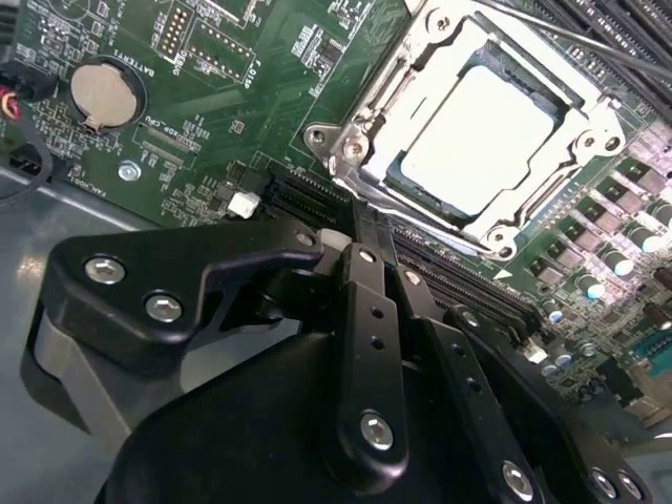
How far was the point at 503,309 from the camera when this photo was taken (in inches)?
7.59

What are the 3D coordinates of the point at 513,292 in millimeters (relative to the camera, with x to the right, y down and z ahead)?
(83, 19, 191)

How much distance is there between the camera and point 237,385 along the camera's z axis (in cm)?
6.7

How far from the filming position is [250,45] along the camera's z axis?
13.1cm

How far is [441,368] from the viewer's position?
8.6 cm

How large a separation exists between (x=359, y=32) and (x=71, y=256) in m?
0.106

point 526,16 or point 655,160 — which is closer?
point 526,16

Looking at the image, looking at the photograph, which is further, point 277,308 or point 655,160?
point 655,160

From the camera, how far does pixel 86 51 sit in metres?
0.130

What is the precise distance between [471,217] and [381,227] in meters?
0.041

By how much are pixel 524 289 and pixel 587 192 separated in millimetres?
50

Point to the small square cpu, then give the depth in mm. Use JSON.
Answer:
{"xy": [479, 131], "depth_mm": 141}

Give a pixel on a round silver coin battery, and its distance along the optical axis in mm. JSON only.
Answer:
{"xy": [103, 92], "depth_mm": 131}

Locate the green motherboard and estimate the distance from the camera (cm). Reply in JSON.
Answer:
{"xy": [226, 99], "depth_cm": 13.9}

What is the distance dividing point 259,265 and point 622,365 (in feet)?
0.692

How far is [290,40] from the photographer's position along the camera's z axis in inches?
5.14

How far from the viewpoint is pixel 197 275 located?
0.080 m

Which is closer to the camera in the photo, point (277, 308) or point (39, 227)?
point (277, 308)

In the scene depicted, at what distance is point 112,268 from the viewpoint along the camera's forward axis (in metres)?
0.071

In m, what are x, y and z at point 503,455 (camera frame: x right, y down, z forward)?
(0.028, 0.034, 0.068)

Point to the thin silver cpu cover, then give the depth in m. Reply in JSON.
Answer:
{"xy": [546, 184], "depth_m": 0.156}
